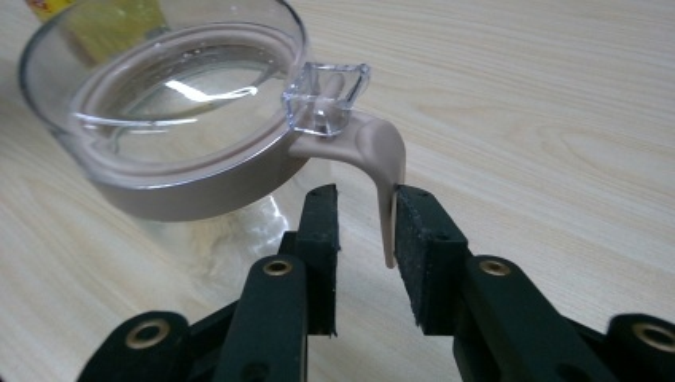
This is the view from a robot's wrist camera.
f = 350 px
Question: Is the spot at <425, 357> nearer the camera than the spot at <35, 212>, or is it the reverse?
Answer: spot at <425, 357>

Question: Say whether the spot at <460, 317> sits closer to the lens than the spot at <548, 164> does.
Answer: Yep.

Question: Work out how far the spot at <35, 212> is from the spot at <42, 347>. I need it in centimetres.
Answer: 8.7

